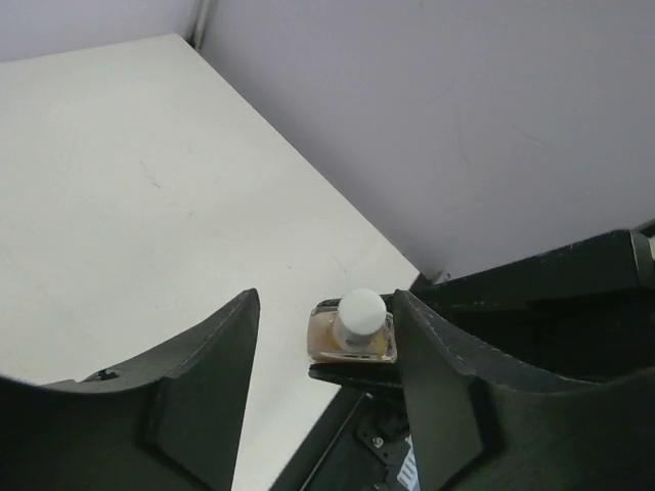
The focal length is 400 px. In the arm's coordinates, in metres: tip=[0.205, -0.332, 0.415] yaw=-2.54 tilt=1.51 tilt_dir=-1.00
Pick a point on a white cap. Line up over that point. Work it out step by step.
White cap: at (362, 309)
Going straight down, the gripper lands at: (164, 455)
Gap right in the image ≈ 0.005 m
Gap up in the image ≈ -0.012 m (measured parallel to the ground, though from here the point appears above the landing spot)
Image right, in the arm's axes = (cos(yaw), sin(yaw)) = (cos(-2.54), sin(-2.54)) = (-0.824, -0.566)
Image up, in the arm's axes = (-sin(yaw), cos(yaw)) = (0.566, -0.824)
Move = gap right × image right + gap up × image up = 0.005 × (-0.824, -0.566) + (-0.012) × (0.566, -0.824) = (-0.011, 0.007) m
Target = tip + move = (0.205, -0.332) + (-0.011, 0.007) = (0.194, -0.325) m
Distance to move = √((-0.011)² + 0.007²) = 0.013 m
Lined up to begin with (within 0.02 m)? 0.013 < 0.02, so yes
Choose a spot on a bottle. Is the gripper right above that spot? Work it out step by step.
Bottle: at (351, 331)
Going straight down, the gripper lands at: (164, 455)
Gap right in the image ≈ 0.003 m
Gap up in the image ≈ -0.018 m (measured parallel to the ground, though from here the point appears above the landing spot)
Image right, in the arm's axes = (cos(yaw), sin(yaw)) = (cos(-2.54), sin(-2.54)) = (-0.824, -0.566)
Image up, in the arm's axes = (-sin(yaw), cos(yaw)) = (0.566, -0.824)
Move = gap right × image right + gap up × image up = 0.003 × (-0.824, -0.566) + (-0.018) × (0.566, -0.824) = (-0.013, 0.013) m
Target = tip + move = (0.205, -0.332) + (-0.013, 0.013) = (0.192, -0.319) m
Distance to move = √((-0.013)² + 0.013²) = 0.018 m
Lined up (within 0.02 m)? 0.018 < 0.02, so yes
